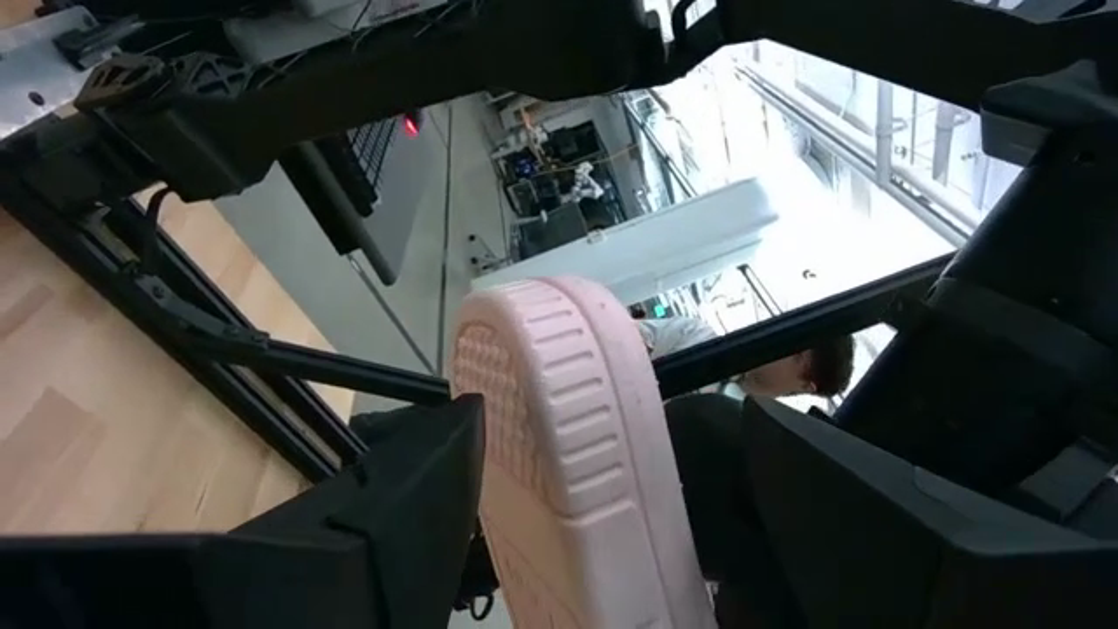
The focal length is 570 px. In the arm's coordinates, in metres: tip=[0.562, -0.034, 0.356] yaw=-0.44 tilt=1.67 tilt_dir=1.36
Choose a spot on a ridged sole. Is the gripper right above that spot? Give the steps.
Ridged sole: at (577, 402)
Spot straight below the gripper: (538, 451)
Gap right in the picture ≈ -0.007 m, ignoring height (the point only appears right of the landing spot because of the viewpoint)
Gap up in the picture ≈ -0.008 m, ignoring height (the point only appears above the landing spot because of the viewpoint)
Picture right, in the arm's axes = (cos(yaw), sin(yaw)) = (cos(-0.44), sin(-0.44)) = (0.905, -0.426)
Picture up, in the arm's axes = (-sin(yaw), cos(yaw)) = (0.426, 0.905)
Move = gap right × picture right + gap up × picture up = -0.007 × (0.905, -0.426) + (-0.008) × (0.426, 0.905) = (-0.010, -0.004) m
New position = tip + move = (0.562, -0.034) + (-0.010, -0.004) = (0.552, -0.038) m
Length of the move = √((-0.010)² + (-0.004)²) = 0.011 m
Lined up (within 0.02 m)? 0.011 < 0.02, so yes
